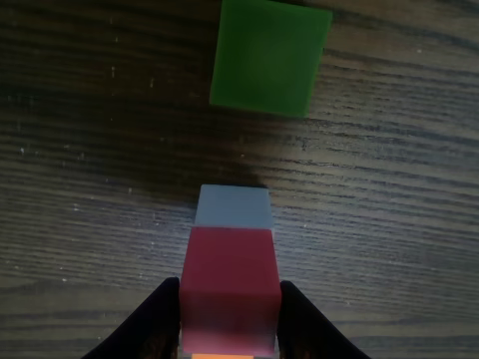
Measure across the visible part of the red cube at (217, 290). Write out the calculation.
Real size ≈ 2.5 cm
Endpoints: (180, 289), (280, 293)
Size in pixels = √((280 − 180)² + (293 − 289)²) = 100 px
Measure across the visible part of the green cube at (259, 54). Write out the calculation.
Real size ≈ 2.5 cm
Endpoints: (216, 49), (318, 63)
Size in pixels = √((318 − 216)² + (63 − 49)²) = 103 px
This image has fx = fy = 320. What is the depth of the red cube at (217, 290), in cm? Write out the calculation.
Depth = focal length × real size / size in pixels = 320 × 2.5 / 100 = 8.0 cm
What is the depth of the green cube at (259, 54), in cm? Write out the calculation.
Depth = focal length × real size / size in pixels = 320 × 2.5 / 103 = 7.8 cm
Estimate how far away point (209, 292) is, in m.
0.08
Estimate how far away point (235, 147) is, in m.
0.12
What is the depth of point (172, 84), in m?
0.11
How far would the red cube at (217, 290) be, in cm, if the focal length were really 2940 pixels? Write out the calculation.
Depth = focal length × real size / size in pixels = 2940 × 2.5 / 100 = 73.5 cm
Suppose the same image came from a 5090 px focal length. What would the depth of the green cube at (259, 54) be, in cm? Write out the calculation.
Depth = focal length × real size / size in pixels = 5090 × 2.5 / 103 = 123.5 cm
